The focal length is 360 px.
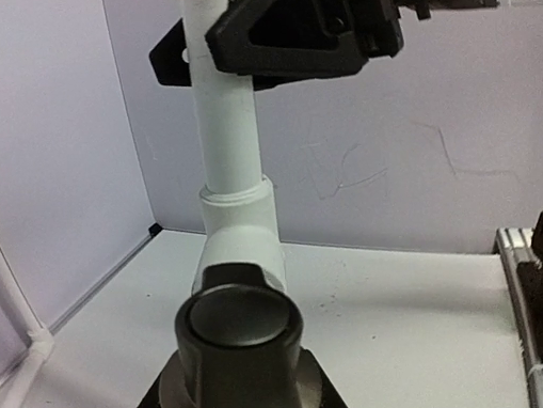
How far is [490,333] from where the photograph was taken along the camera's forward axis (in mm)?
424

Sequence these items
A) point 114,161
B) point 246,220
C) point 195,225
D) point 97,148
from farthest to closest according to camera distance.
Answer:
1. point 195,225
2. point 114,161
3. point 97,148
4. point 246,220

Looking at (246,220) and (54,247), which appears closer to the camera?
(246,220)

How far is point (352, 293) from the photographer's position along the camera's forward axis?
553 mm

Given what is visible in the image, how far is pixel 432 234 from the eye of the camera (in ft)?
2.044

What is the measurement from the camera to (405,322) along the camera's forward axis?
0.481 m

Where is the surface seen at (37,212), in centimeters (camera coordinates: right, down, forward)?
(-40.2, 2.0, 53.8)

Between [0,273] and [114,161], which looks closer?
[0,273]

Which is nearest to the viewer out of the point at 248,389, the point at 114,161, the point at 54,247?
the point at 248,389

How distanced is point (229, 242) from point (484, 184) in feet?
1.856

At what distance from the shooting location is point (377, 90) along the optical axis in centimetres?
54.5

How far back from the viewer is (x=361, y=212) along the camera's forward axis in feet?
2.142

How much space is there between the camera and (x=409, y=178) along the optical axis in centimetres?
59.5

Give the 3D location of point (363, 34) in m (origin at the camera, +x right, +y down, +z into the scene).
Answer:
(0.047, -0.083, 0.163)

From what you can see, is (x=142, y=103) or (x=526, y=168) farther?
(x=142, y=103)

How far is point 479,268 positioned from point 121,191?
0.713 metres

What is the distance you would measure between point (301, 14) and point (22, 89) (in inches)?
21.75

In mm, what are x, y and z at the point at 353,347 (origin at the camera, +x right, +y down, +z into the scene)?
(112, 193, 457)

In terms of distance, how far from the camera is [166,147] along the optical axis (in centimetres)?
73.4

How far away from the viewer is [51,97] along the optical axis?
0.542 m

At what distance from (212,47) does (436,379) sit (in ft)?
1.455

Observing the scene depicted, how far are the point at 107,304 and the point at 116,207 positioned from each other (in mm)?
225

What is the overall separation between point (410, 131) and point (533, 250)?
0.893 ft
